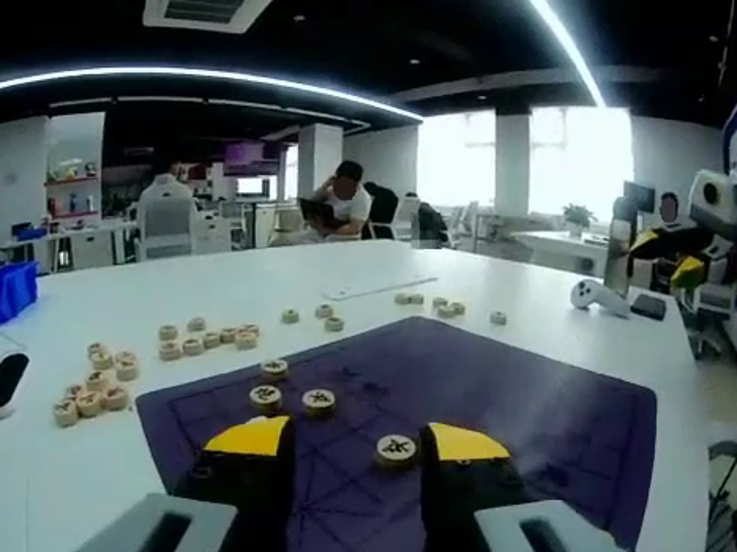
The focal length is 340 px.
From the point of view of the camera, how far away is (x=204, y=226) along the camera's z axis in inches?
104.69

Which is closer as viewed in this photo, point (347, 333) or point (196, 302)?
point (347, 333)

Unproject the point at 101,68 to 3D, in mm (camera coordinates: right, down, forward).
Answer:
(-2804, -2244, 2148)

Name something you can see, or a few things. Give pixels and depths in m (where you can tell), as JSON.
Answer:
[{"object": "white table", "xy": [56, 500]}, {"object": "purple chessboard mat", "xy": [513, 399], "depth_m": 0.276}]

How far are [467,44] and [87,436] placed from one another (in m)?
4.027

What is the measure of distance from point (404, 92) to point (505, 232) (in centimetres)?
271.4

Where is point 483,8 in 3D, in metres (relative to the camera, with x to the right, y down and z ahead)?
(1.064, -2.345, 2.099)

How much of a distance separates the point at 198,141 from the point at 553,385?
6.337 meters

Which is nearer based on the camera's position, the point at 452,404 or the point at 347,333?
the point at 452,404

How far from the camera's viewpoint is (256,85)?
414.5 centimetres

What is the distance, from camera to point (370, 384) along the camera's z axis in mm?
308

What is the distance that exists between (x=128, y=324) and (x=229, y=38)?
3.384m

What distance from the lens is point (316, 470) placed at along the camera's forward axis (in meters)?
0.191

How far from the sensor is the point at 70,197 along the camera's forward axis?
7.790 feet

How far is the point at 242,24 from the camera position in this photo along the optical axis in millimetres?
2005

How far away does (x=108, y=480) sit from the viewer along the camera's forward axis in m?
0.137

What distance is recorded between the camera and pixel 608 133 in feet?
11.267
